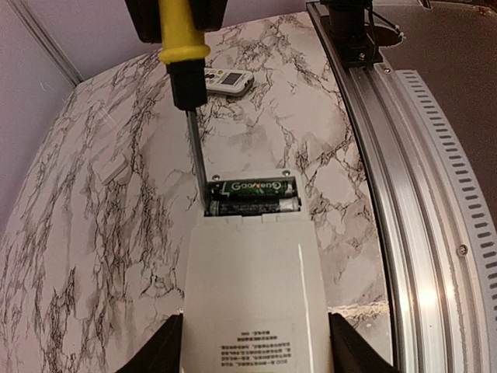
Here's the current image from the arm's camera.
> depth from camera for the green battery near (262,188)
From where the picture was taken, the green battery near (262,188) is about 127 millimeters away.
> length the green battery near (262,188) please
Measured along its longest side, the green battery near (262,188) is about 40 millimeters.
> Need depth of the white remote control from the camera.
The white remote control is at a depth of 372 millimeters.
